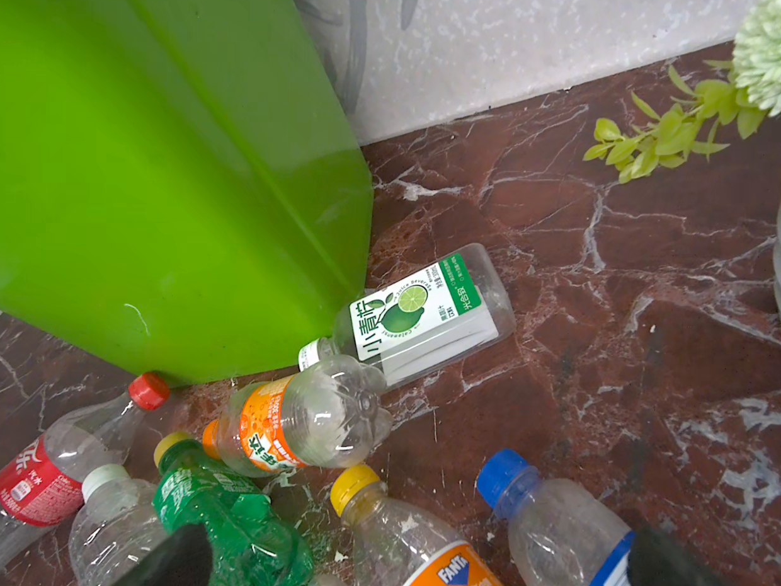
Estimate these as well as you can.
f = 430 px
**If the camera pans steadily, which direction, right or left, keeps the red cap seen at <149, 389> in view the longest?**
left

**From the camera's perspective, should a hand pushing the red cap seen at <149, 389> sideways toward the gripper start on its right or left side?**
left

